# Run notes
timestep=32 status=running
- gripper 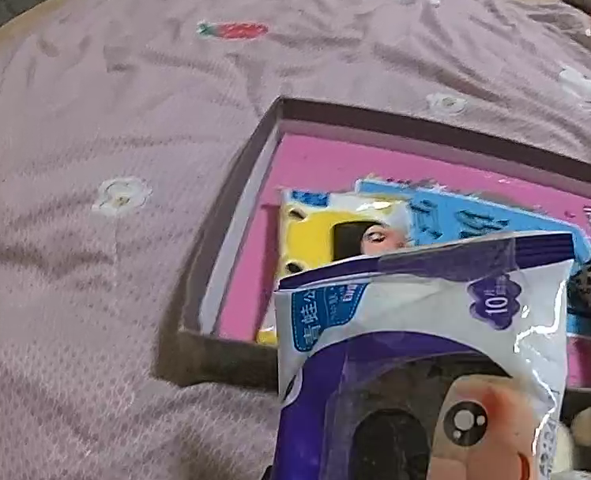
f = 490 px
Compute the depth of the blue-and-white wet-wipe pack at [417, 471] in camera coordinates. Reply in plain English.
Estimated at 7.8 cm.
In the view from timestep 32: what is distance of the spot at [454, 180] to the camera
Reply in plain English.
I'd estimate 33.3 cm.
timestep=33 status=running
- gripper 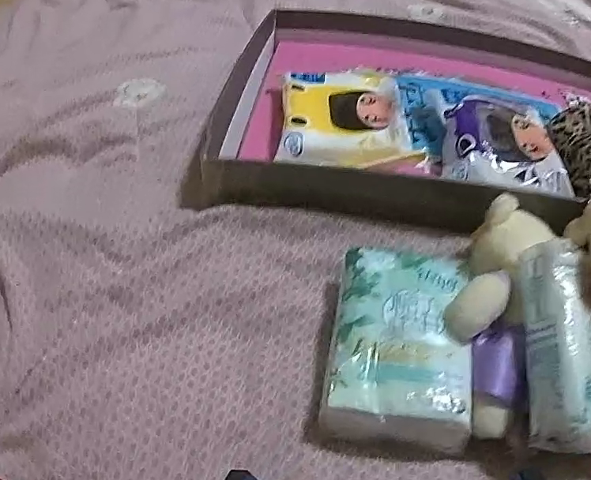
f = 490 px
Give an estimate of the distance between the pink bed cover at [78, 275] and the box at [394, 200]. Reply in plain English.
Straight line: 14.3 cm.
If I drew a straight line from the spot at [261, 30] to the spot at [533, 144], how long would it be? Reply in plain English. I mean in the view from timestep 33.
I get 20.7 cm.
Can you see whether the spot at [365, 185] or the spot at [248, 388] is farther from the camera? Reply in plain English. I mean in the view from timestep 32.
The spot at [365, 185] sits farther back.
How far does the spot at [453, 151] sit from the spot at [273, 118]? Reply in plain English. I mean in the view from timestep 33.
~10.8 cm
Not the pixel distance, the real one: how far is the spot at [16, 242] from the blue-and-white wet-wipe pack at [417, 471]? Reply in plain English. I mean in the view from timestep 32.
24.7 cm or so.
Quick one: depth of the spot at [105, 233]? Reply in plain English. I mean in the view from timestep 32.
It's about 25.5 cm away.
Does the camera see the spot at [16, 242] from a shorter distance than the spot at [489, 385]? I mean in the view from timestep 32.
No.
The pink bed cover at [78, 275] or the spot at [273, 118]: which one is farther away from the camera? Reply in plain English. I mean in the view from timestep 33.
It would be the spot at [273, 118].
